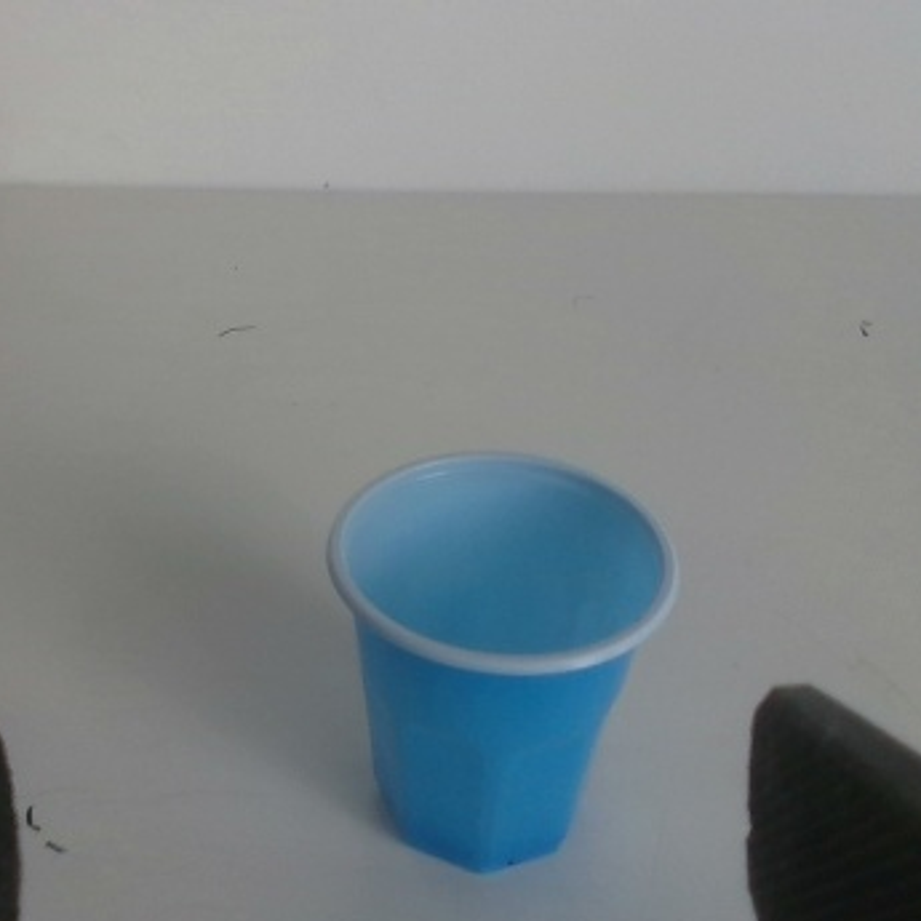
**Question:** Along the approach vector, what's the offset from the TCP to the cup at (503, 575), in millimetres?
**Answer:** I'd say 176 mm.

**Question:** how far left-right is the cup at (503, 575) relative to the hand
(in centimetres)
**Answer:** About 3.5 cm right, I think.

